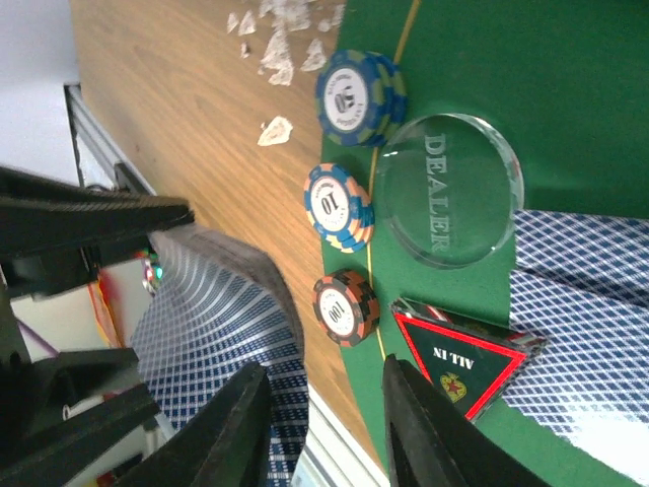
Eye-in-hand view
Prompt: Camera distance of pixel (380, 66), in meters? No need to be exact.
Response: 0.16 meters

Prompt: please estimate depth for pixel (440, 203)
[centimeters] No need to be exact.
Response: 15 centimeters

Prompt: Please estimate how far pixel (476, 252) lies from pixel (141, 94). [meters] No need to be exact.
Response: 0.36 meters

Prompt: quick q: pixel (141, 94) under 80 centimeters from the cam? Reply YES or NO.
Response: YES

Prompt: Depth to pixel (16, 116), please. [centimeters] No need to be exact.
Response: 56 centimeters

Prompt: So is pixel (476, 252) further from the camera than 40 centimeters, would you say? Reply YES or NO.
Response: NO

